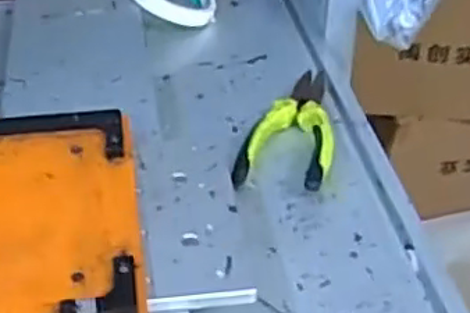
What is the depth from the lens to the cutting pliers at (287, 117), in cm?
61.4
